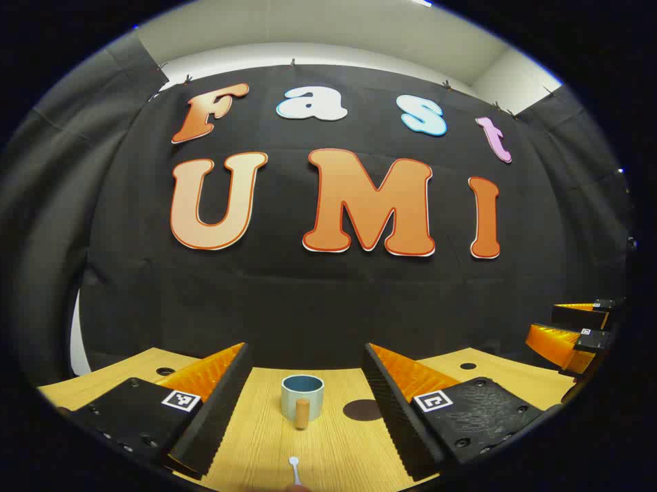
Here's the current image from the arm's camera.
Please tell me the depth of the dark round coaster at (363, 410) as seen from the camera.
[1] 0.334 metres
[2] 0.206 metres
1
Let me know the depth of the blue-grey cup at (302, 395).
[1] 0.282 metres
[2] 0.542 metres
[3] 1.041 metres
1
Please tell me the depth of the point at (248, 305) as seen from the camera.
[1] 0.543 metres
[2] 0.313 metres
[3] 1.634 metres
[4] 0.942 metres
1
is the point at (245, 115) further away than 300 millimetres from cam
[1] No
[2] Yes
2
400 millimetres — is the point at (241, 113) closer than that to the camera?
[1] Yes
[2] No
2
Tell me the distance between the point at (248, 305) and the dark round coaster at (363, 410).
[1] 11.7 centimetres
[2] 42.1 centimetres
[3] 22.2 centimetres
2
